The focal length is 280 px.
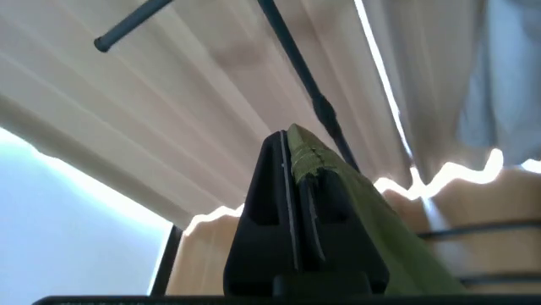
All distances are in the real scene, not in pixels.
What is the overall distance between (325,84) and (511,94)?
0.46 meters

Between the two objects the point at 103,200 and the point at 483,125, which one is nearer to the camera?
the point at 483,125

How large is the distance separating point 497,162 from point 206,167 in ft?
3.80

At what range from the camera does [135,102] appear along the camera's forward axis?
38.96 inches

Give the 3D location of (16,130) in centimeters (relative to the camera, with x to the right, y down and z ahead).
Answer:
(-104.2, -9.4, 113.3)

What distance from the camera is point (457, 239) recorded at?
3.227ft

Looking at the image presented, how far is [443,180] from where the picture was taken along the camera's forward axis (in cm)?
111.2

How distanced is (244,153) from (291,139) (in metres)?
1.06

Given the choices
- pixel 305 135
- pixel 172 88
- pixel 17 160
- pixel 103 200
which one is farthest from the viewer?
pixel 103 200

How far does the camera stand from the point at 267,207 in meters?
0.10

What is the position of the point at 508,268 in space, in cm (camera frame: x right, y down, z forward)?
(76.3, 36.6, 86.9)

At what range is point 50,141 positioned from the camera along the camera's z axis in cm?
118.0

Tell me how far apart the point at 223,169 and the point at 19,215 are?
84.8cm

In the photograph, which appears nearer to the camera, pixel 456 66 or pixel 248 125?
pixel 456 66

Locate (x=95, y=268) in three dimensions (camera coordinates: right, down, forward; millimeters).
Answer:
(-839, 559, 1329)

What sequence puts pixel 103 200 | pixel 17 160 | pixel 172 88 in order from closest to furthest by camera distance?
1. pixel 172 88
2. pixel 17 160
3. pixel 103 200

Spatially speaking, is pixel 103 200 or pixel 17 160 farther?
pixel 103 200

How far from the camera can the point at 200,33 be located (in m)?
0.73

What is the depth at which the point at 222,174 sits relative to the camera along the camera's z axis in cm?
132.6

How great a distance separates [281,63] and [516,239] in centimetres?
95.2

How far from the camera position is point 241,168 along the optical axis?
1264mm

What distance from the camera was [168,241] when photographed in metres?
1.70

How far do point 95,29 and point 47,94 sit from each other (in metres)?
0.40
